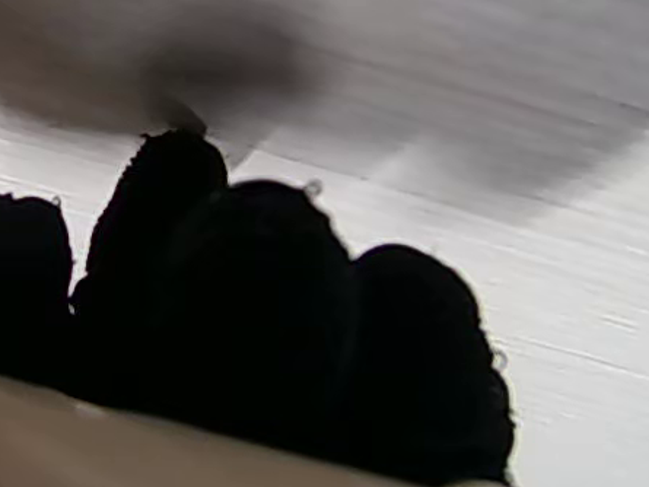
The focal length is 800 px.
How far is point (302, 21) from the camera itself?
0.095m

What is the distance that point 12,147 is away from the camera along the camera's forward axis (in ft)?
0.451

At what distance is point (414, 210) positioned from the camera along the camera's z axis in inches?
5.69

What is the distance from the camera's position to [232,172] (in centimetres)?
13.5

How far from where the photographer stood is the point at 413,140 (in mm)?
121

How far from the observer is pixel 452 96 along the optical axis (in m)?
0.109

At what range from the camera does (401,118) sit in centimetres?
11.5

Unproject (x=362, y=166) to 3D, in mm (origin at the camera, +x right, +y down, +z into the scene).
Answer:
(5, -12, 131)

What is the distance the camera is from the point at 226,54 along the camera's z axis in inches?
4.07

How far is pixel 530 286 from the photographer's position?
173 mm

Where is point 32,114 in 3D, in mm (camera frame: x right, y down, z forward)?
(-48, -21, 125)

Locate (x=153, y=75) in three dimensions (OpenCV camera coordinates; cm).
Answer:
(-2.4, -2.4, 10.9)
